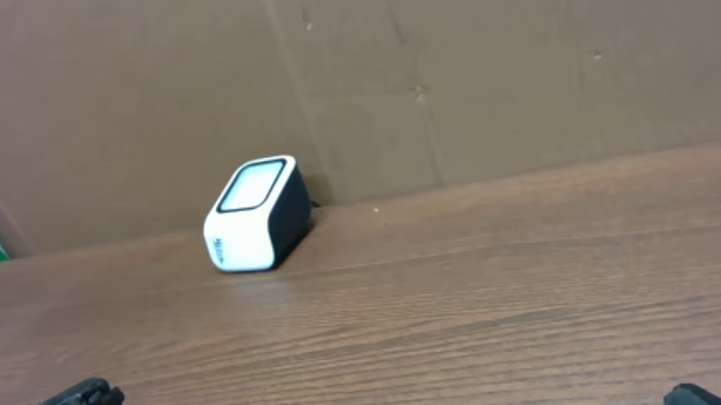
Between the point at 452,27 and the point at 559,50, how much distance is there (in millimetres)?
112

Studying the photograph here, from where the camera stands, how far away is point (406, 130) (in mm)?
634

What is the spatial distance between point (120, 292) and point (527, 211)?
48.8 centimetres

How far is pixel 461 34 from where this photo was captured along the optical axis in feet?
1.85

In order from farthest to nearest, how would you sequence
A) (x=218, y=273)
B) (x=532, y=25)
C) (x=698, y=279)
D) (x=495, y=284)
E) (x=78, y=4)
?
(x=78, y=4) → (x=218, y=273) → (x=532, y=25) → (x=495, y=284) → (x=698, y=279)

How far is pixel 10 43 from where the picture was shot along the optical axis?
2.552ft

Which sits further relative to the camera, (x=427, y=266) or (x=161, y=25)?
(x=161, y=25)

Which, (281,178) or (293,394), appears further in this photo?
(281,178)

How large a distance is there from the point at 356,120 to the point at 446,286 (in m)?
0.27

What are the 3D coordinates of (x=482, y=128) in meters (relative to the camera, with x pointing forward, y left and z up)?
(0.603, -0.139, 0.084)

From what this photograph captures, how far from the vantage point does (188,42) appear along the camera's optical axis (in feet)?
2.22

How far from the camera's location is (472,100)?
1.944 ft

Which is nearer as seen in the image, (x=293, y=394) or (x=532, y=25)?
(x=293, y=394)

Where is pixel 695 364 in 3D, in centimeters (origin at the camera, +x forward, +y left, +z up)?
(29.6, -19.6, -9.5)

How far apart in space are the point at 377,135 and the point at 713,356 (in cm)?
43.3

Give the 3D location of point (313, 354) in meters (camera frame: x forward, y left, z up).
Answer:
(0.433, 0.037, -0.122)

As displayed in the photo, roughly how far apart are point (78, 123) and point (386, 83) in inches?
18.63

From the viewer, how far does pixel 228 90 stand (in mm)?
690

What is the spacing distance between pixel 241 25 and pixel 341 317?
14.61 inches

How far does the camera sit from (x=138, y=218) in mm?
861

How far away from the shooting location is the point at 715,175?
0.47 metres

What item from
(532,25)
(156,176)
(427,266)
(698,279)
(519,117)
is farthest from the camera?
(156,176)

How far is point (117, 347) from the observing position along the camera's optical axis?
1.807ft
